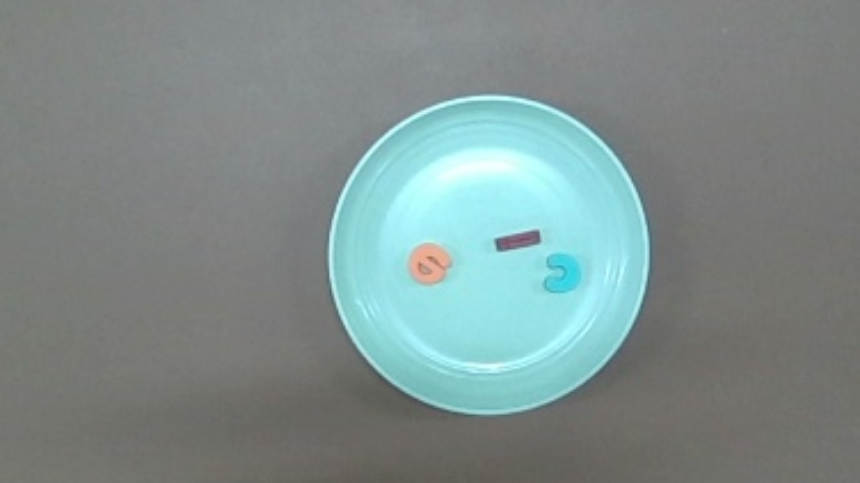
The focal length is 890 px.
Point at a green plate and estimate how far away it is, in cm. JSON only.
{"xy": [488, 321], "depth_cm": 57.1}
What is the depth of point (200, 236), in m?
0.565
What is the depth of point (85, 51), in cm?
55.0
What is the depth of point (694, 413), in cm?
58.8
